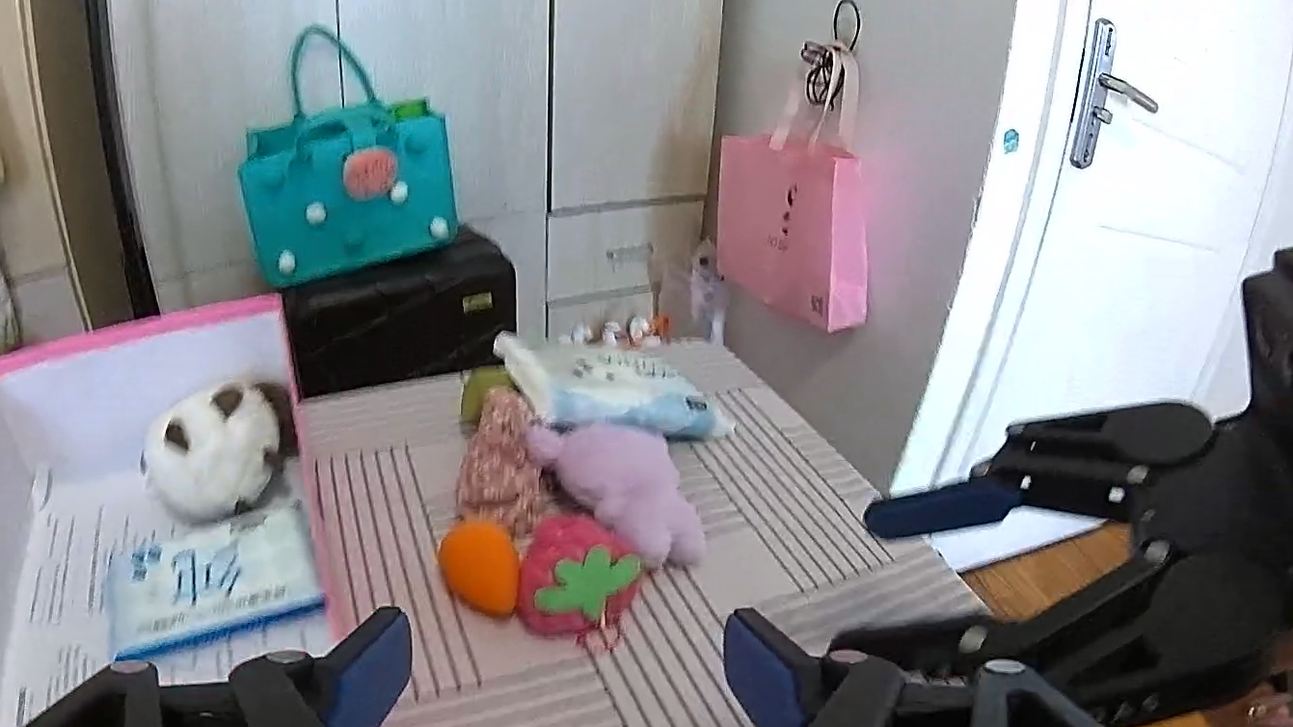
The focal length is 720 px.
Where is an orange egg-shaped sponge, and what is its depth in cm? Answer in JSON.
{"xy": [478, 557], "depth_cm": 35.0}
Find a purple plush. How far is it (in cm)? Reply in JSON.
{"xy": [617, 471], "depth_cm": 39.9}
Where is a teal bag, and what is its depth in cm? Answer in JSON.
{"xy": [344, 187], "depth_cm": 89.6}
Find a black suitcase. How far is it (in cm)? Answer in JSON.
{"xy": [430, 313], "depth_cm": 101.7}
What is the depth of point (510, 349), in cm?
46.5
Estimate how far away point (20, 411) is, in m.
0.36
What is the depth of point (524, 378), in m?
0.44
